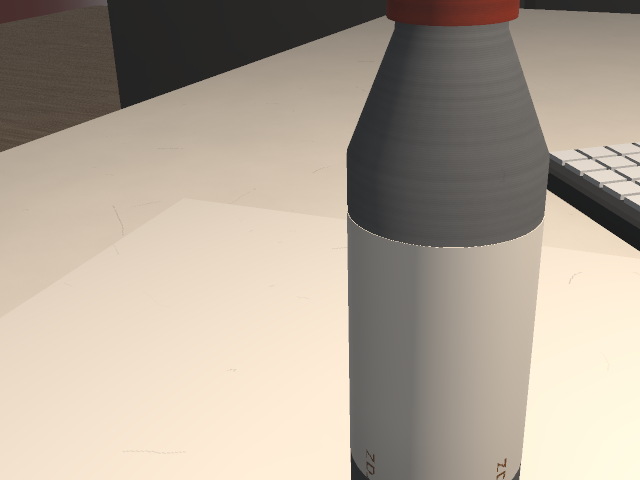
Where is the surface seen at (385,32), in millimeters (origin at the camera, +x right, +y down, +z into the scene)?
(78, -247, 959)

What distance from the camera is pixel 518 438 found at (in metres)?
0.216

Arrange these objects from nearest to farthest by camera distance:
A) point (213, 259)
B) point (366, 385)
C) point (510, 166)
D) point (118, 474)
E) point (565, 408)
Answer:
1. point (510, 166)
2. point (366, 385)
3. point (118, 474)
4. point (565, 408)
5. point (213, 259)

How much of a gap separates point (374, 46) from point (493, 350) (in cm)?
72.7

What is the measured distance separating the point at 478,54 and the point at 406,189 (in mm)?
33

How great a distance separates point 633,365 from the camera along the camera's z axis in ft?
0.969

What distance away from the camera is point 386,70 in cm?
18.4

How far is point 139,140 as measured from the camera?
0.580 m

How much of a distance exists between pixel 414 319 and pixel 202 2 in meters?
1.345

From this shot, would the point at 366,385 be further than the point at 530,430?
No

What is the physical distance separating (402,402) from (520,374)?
3.1 cm

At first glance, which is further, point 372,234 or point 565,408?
point 565,408

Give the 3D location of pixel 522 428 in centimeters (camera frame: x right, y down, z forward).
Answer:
(5.5, 5.1, 21.8)

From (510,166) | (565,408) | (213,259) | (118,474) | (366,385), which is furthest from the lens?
(213,259)

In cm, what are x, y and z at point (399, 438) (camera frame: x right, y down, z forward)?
(2.0, 5.1, 20.7)

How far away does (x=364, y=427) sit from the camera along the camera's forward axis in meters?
0.216

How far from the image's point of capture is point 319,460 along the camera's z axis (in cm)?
25.2

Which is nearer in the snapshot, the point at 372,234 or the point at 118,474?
the point at 372,234

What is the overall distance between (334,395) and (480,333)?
103 millimetres

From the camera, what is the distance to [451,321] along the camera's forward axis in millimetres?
189

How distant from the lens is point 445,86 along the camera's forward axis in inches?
6.88

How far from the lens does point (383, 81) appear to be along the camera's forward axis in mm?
185

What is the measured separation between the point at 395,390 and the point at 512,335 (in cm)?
3.2
